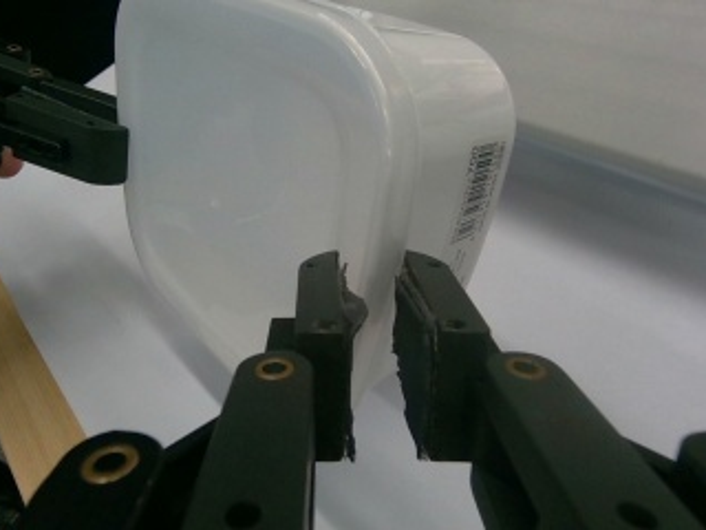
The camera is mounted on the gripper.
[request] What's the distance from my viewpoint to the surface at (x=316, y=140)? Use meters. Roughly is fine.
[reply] 0.11 m
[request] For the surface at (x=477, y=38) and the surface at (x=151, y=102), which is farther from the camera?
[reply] the surface at (x=477, y=38)
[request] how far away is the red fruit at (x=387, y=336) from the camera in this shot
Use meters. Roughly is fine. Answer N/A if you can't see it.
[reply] N/A
